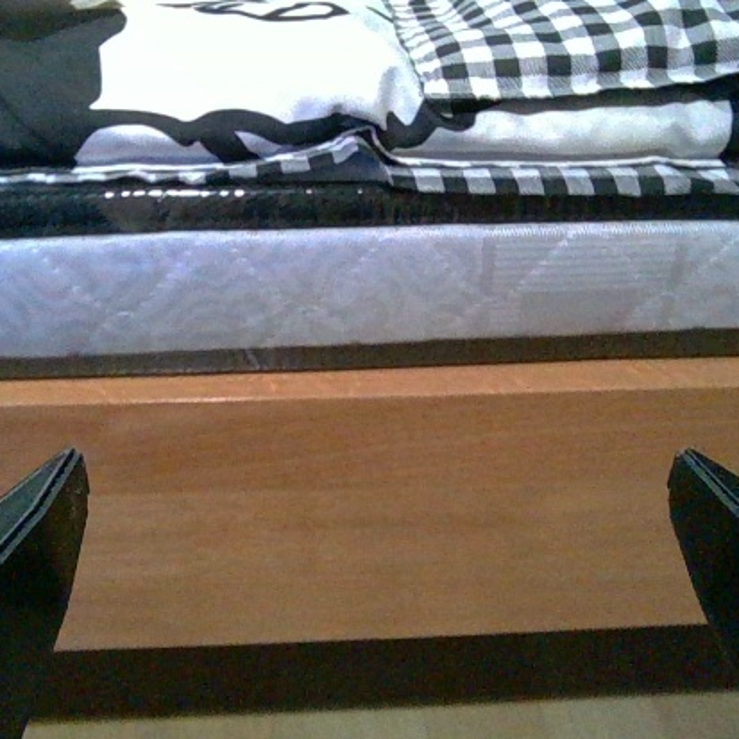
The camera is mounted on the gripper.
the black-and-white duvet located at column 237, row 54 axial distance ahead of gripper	25.7 centimetres
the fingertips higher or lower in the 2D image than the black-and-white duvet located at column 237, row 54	lower
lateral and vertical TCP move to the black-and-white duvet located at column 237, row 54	4.3 centimetres left and 1.2 centimetres up
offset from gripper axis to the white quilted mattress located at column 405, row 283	3.1 centimetres right and 7.5 centimetres down
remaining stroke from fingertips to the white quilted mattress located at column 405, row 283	20.4 centimetres
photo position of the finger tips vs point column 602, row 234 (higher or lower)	lower
